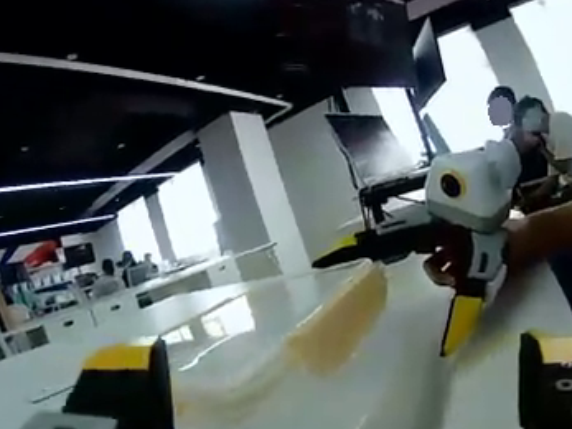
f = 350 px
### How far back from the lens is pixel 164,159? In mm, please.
5313 millimetres.

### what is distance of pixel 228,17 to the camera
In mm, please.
2979 millimetres.

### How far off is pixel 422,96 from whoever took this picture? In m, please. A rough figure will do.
1.62 metres.

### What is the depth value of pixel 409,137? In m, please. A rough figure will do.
4.34 metres.

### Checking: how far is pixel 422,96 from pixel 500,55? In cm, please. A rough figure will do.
339 centimetres.

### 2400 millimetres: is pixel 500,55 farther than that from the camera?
Yes.

